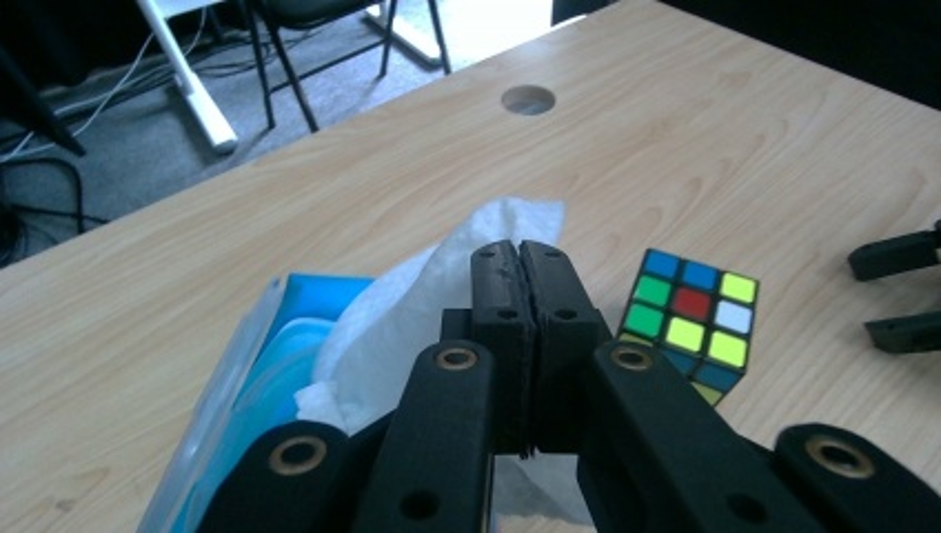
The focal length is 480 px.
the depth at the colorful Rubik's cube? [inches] roughly 8.8 inches
